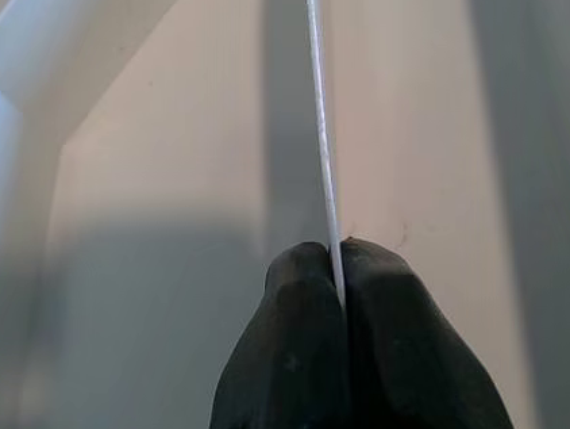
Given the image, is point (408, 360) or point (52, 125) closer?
point (408, 360)

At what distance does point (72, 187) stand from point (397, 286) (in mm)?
97

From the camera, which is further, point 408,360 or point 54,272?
point 54,272

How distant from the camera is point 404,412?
0.196 feet

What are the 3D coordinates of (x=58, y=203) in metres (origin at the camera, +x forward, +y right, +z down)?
(0.138, -0.057, -0.003)

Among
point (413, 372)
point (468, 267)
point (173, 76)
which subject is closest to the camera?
point (413, 372)

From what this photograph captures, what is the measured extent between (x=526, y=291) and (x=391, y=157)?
38mm

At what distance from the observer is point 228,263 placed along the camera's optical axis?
119mm

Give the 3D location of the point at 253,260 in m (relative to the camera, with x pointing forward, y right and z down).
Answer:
(0.118, -0.007, 0.010)

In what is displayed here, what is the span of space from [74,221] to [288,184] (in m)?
0.055

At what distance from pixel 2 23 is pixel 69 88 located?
0.071 ft

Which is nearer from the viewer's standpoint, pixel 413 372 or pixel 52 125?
pixel 413 372

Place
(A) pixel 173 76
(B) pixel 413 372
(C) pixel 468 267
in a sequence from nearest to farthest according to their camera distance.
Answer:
(B) pixel 413 372 < (C) pixel 468 267 < (A) pixel 173 76

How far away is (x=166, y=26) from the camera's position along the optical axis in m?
0.148

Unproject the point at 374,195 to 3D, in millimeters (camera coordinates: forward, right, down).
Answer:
(117, 19, -4)

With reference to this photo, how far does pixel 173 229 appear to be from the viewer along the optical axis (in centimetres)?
12.7

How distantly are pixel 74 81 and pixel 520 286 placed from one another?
0.121 m

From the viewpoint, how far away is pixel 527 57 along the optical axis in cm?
11.7

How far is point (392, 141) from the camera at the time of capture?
117 mm

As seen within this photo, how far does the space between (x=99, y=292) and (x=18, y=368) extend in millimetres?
24

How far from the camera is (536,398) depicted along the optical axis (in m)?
0.098

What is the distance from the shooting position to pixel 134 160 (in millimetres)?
136

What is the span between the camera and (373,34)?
129 mm
